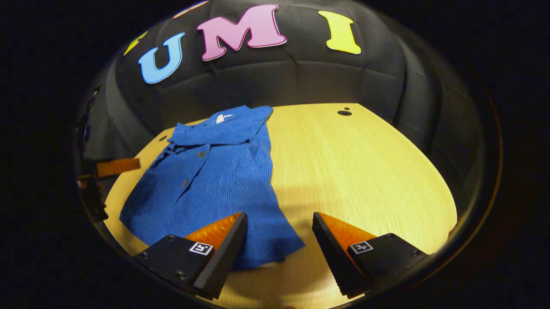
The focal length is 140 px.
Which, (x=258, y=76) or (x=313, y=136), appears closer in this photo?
(x=313, y=136)

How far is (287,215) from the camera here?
0.574 ft

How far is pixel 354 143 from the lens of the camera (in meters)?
0.29

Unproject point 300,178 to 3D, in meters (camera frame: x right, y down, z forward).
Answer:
(0.043, 0.040, 0.227)

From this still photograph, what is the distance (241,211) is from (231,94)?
1.834 ft

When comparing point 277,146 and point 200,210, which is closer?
point 200,210

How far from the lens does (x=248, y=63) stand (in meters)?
0.42

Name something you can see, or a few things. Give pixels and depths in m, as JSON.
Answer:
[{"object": "shirt", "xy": [214, 180], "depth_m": 0.238}]

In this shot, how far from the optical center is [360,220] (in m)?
0.14

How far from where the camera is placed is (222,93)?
52.0 centimetres

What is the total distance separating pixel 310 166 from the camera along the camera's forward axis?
24.8 centimetres

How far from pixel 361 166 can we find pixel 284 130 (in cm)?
23.6

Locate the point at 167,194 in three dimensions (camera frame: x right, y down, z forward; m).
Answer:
(-0.234, 0.089, 0.219)

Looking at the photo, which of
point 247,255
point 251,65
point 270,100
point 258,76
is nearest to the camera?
point 247,255

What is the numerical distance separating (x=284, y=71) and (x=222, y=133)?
14.50 inches

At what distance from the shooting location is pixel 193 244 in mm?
63

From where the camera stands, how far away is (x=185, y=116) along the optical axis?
0.59 meters

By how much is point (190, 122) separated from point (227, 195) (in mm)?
645
